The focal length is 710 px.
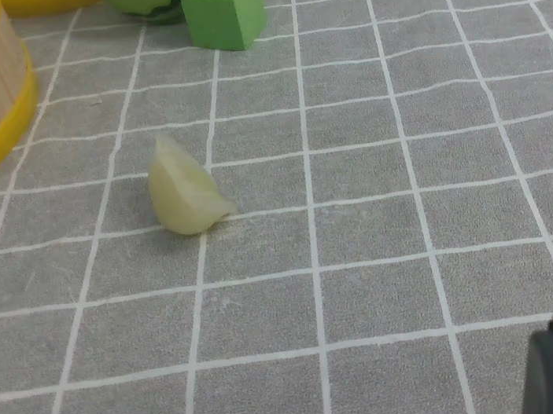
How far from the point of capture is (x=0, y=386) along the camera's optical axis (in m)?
0.287

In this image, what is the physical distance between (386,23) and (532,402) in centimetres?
35.2

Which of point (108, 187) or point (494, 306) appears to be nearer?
point (494, 306)

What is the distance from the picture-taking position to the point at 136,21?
484 millimetres

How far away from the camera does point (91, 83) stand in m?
0.437

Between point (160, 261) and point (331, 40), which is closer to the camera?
point (160, 261)

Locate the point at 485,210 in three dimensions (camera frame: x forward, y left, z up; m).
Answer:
(0.305, -0.091, -0.002)

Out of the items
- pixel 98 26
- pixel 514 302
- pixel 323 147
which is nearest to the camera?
pixel 514 302

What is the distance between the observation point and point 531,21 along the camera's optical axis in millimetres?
405

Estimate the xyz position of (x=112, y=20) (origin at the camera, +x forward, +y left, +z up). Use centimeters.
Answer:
(49.0, 10.9, 12.5)

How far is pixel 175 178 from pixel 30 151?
0.116 m

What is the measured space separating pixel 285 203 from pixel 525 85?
0.144m

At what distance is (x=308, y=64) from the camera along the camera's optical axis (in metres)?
0.412

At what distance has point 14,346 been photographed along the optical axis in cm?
30.0

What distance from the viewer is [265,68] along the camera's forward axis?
417 millimetres

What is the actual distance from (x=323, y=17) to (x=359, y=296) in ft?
0.744

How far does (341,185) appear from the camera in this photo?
0.333 metres

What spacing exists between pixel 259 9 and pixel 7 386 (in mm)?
263

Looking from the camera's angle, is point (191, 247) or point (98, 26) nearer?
point (191, 247)

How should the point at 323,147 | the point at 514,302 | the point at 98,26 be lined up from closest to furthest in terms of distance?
the point at 514,302, the point at 323,147, the point at 98,26

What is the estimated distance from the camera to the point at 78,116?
413 millimetres

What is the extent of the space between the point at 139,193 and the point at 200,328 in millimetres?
94

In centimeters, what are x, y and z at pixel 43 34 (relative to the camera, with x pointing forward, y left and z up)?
(49.1, 15.4, 11.5)
